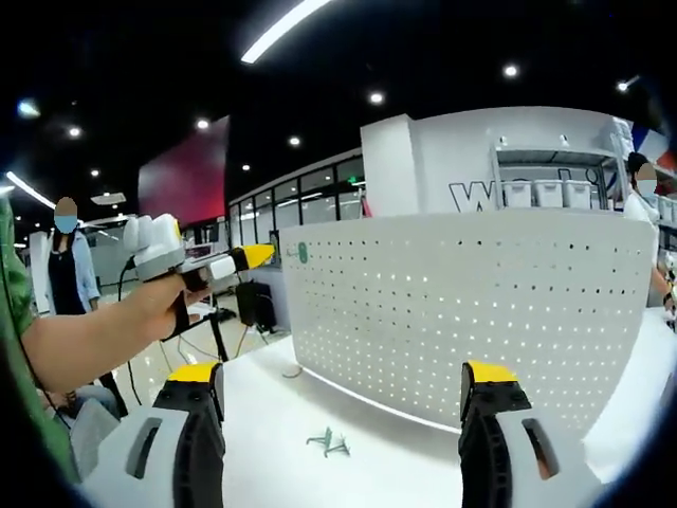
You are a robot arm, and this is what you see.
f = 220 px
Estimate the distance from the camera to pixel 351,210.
Roughly 397 cm.
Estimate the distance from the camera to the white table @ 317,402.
I'd estimate 41 cm.
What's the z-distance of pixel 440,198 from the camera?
I'd say 249 cm.
